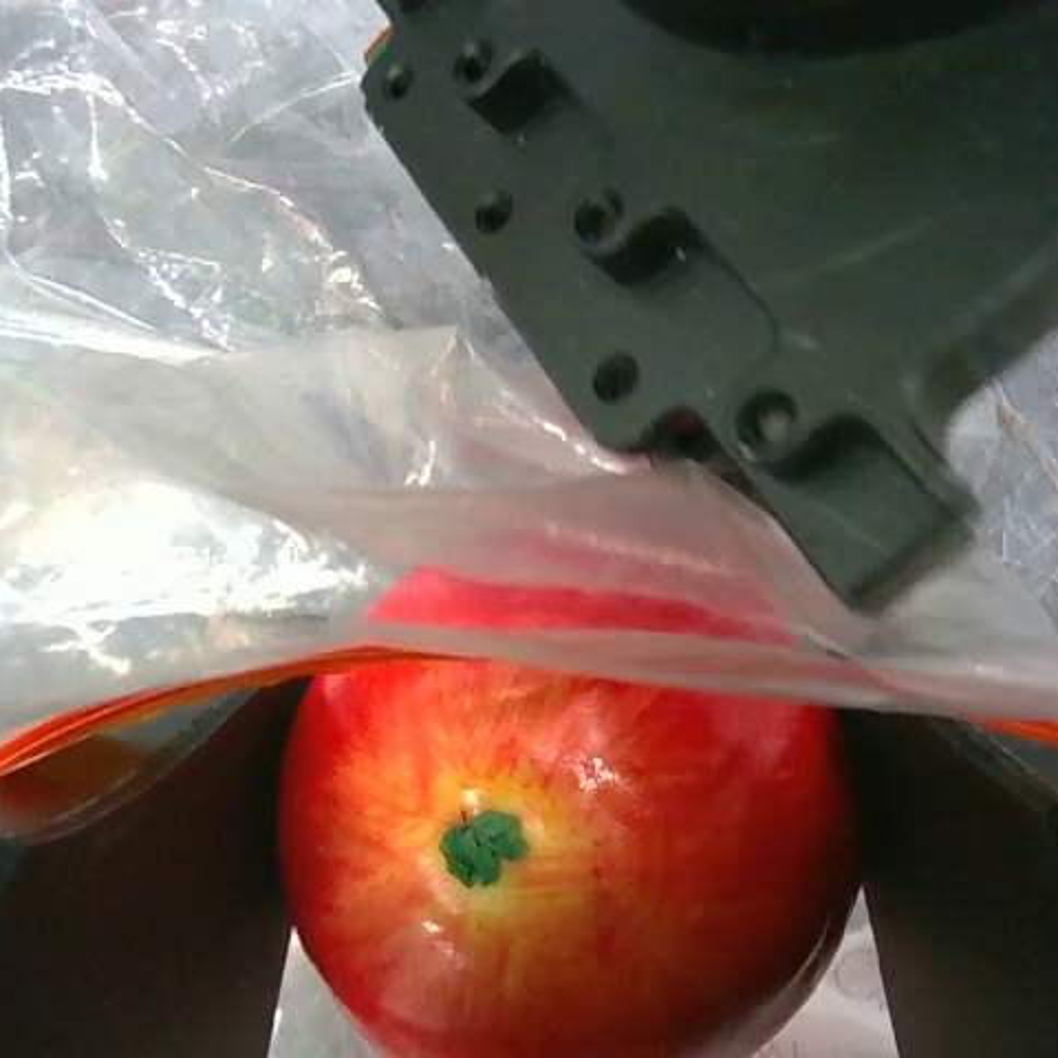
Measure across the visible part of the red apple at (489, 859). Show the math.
True size ≈ 5.3 cm
Endpoints: (283, 859), (856, 859)
Size in pixels = 856 - 283 = 573 px
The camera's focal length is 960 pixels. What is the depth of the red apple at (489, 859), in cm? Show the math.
Distance = focal length * true size / size in pixels = 960 * 5.3 / 573 = 8.9 cm
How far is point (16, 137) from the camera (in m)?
0.172
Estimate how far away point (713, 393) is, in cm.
6.1
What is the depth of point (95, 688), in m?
0.152
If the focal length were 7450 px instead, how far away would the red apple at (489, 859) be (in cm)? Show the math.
Distance = focal length * true size / size in pixels = 7450 * 5.3 / 573 = 68.9 cm
